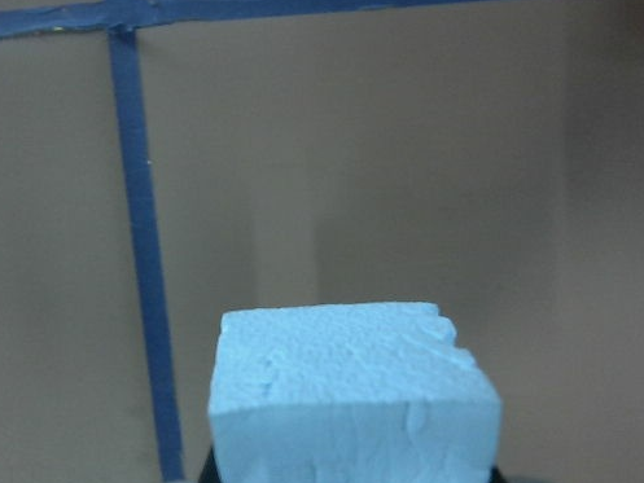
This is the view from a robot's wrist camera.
Prompt: camera to pixel <293, 288> distance pls
Roughly is fine. Spell it out.
Response: two hundred twenty-one millimetres

Prompt: Depth estimate for pixel <325, 166>, please. Roughly is fine. Spell it out.
Response: two hundred thirteen millimetres

Prompt: In this photo, does pixel <617, 295> lie less than 100 millimetres from the point the shot was taken from? True or false?
Response: false

Prompt: How far into the scene is pixel <515, 348>, counting from the camera? Roughly is fine. Spell it out.
Response: two hundred twenty-six millimetres

Prompt: How much is the distance from pixel <325, 166> to pixel <88, 143>? Roughly is fine. Spell it out.
Response: eighty-five millimetres

Prompt: Estimate depth: pixel <515, 237>. Roughly is fine. Spell it out.
Response: two hundred eighteen millimetres

